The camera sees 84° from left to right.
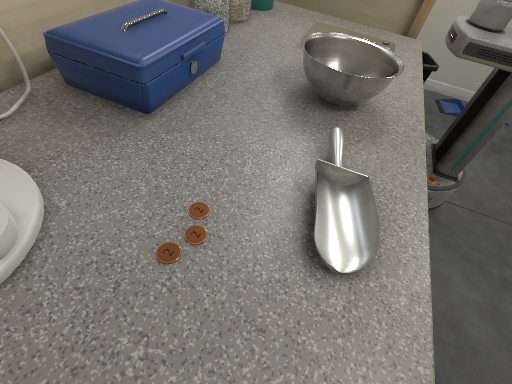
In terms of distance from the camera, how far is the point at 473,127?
1317mm

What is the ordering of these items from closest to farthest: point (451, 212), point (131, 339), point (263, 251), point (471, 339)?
point (131, 339) < point (263, 251) < point (471, 339) < point (451, 212)

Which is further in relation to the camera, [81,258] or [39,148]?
[39,148]

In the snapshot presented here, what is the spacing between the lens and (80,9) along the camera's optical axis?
488 mm

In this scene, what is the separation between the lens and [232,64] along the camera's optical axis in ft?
1.905

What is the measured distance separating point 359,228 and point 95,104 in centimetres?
41.1

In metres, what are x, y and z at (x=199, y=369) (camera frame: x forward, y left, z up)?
(0.222, 0.044, -0.137)

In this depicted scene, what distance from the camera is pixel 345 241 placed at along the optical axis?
1.043ft

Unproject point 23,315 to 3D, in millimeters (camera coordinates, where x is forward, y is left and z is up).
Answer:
(230, 187, -99)

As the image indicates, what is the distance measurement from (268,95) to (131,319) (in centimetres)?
41.5

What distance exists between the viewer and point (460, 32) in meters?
1.091

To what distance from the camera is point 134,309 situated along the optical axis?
245mm

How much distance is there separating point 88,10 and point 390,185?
0.581 metres

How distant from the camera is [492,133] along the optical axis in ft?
4.241

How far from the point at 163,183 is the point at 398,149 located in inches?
14.27

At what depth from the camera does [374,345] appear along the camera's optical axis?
251mm

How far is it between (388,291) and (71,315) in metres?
0.290

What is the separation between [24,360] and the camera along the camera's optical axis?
8.30 inches

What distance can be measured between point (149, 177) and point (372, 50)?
0.477m

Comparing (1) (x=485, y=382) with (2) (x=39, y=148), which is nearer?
(2) (x=39, y=148)

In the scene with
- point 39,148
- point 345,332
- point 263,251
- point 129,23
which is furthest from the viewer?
point 129,23

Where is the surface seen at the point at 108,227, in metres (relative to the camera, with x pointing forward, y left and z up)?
(0.294, 0.151, -0.036)

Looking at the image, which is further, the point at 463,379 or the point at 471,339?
the point at 471,339
